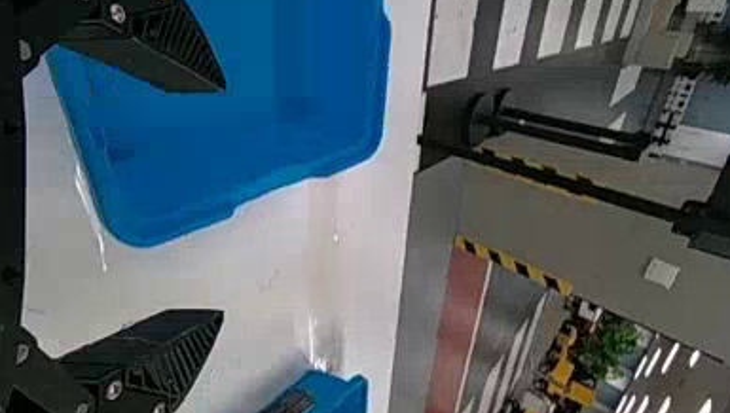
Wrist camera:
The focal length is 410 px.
the depth at pixel (664, 52)? Answer in a sentence. The scene depth at pixel (664, 52) is 5.6 meters.
From the camera, how far is pixel (88, 220)? Answer in a sentence. In camera coordinates, pixel (88, 220) has a depth of 0.3 meters.
Report the point-to-point distance between pixel (473, 353) and pixel (188, 65). Answer in a sentence. The real-world distance between pixel (473, 353) and pixel (188, 65) is approximately 4.7 meters.
Compute the depth of pixel (2, 237) in camera coordinates. Answer in a sentence. Pixel (2, 237) sits 0.1 meters from the camera.
Say which is nearer to the lens: pixel (188, 65) or pixel (638, 224). Answer in a sentence. In the depth comparison of pixel (188, 65) and pixel (638, 224), the closer one is pixel (188, 65).
How far into the scene is pixel (558, 364), counting from the camera? Answer in a sentence. From the viewpoint of this photo, pixel (558, 364) is 9.0 meters away.
How far away does pixel (473, 353) sit from the point where this was shot? Answer in a sentence. From the viewpoint of this photo, pixel (473, 353) is 4.4 meters away.
